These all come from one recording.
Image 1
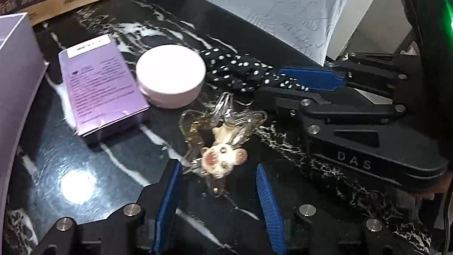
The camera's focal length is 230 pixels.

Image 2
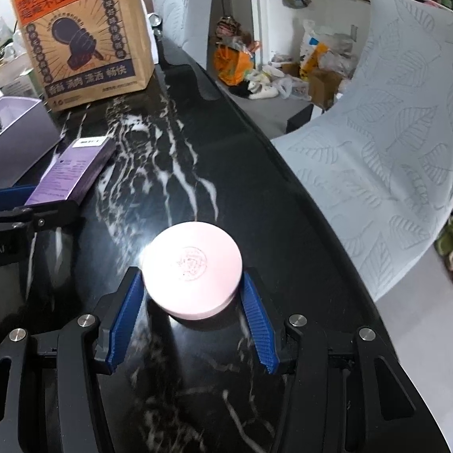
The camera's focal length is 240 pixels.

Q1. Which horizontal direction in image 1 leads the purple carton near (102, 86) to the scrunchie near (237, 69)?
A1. right

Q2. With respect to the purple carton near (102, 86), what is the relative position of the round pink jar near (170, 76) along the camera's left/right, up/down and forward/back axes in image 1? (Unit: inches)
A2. 1.9 in right, then 0.3 in up, then 0.4 in forward

